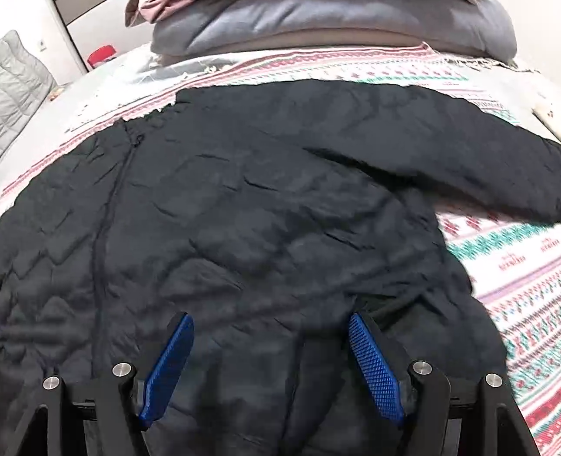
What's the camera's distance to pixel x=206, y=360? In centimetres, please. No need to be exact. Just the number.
17
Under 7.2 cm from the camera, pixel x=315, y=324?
Nope.
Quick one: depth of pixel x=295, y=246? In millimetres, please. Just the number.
209
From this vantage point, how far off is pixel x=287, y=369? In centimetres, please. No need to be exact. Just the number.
15
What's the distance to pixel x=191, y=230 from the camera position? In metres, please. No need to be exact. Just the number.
0.24
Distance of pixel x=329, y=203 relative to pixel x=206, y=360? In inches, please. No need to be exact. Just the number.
6
